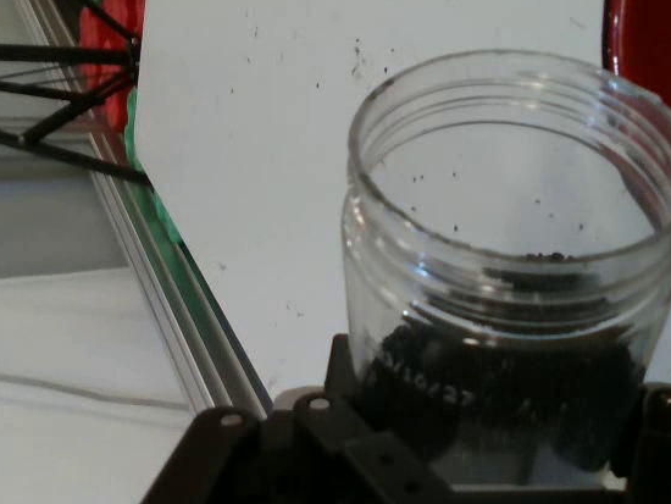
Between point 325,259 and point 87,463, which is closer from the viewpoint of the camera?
point 325,259

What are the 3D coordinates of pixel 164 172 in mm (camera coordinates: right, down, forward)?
(-185, -86, 792)

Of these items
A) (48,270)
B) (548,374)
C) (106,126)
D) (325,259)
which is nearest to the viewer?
(548,374)

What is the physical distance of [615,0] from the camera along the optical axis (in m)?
0.22

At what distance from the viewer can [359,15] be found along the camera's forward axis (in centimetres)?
44.6

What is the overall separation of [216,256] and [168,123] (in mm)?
172

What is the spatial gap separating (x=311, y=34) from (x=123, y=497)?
0.50 m

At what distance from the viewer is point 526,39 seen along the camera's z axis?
1.090 feet

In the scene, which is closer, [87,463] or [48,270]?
[87,463]

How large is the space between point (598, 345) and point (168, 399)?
0.77m

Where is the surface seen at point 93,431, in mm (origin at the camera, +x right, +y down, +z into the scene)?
(-258, 191, 793)

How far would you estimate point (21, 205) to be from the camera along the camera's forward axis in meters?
1.07

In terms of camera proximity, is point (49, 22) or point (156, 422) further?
point (49, 22)

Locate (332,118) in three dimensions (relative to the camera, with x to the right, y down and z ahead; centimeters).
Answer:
(-0.2, -8.7, 48.3)

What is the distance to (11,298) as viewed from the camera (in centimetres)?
91.9

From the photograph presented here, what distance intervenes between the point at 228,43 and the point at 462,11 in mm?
298

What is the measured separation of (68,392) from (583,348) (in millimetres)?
787

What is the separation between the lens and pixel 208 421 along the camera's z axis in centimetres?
13.7

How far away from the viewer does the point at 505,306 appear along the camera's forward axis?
4.95 inches

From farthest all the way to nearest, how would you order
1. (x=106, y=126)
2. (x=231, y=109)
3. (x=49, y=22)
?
1. (x=49, y=22)
2. (x=106, y=126)
3. (x=231, y=109)

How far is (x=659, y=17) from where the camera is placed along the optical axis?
0.728 feet

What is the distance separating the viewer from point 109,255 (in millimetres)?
1032

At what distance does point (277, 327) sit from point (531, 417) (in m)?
0.46
